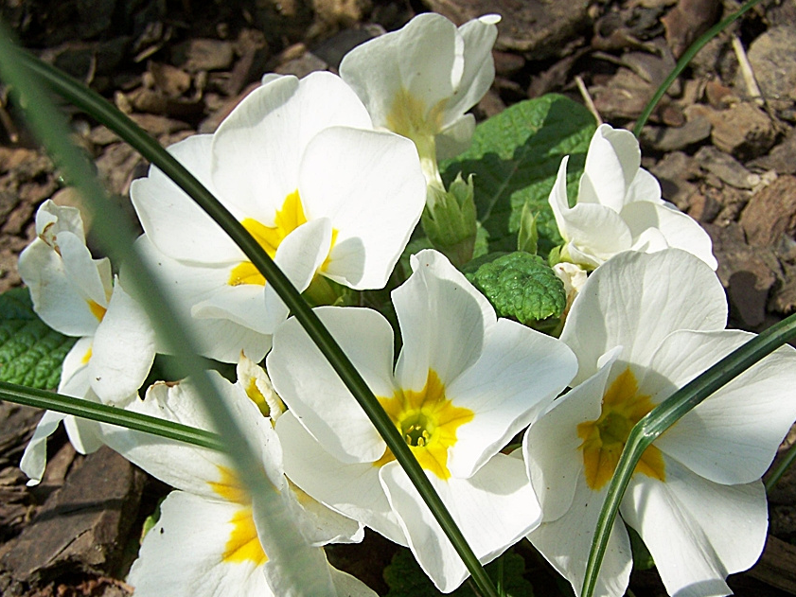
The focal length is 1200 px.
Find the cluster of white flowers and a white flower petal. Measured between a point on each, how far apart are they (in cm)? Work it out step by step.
Cluster of white flowers: pixel (438, 377), depth ≈ 11.9 cm
White flower petal: pixel (198, 579), depth ≈ 12.5 cm
Gap in the image plane ≈ 3.2 cm
Depth gap = 12.5 − 11.9 = 0.6 cm
Distance = √(gap in the image plane² + depth gap²) = √(3.2² + 0.6²) = 3.3 cm
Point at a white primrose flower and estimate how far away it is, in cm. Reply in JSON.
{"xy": [687, 461], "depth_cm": 11.8}
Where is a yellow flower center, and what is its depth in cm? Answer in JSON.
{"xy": [617, 432], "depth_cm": 12.1}
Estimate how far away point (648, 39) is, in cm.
19.3
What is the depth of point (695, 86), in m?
0.188
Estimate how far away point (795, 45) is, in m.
0.181
